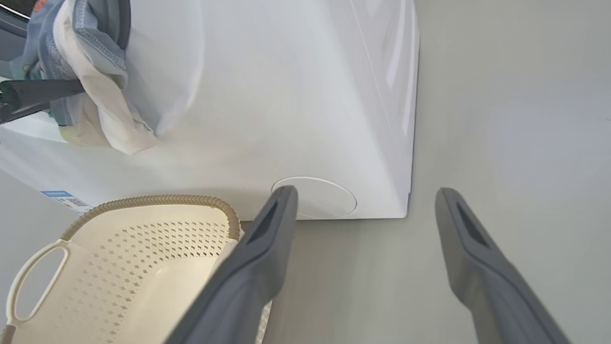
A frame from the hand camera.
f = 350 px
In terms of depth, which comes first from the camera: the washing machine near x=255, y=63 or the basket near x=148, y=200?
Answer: The washing machine is the nearer one.
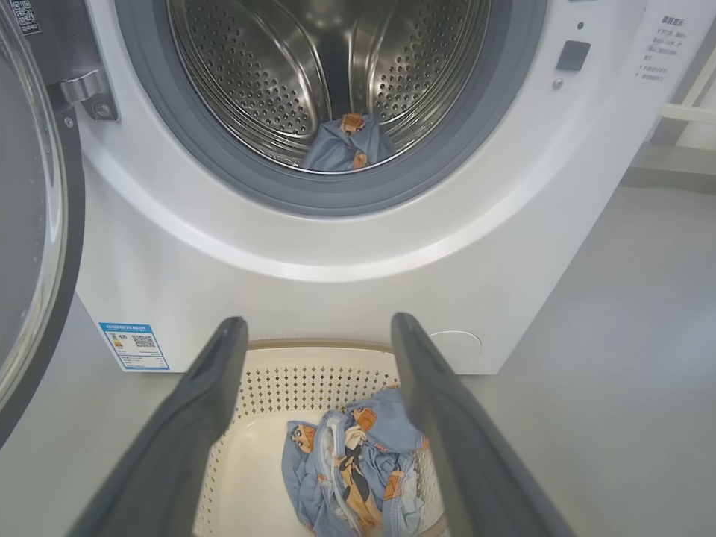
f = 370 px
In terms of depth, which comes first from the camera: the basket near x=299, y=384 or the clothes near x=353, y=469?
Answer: The clothes is the nearer one.
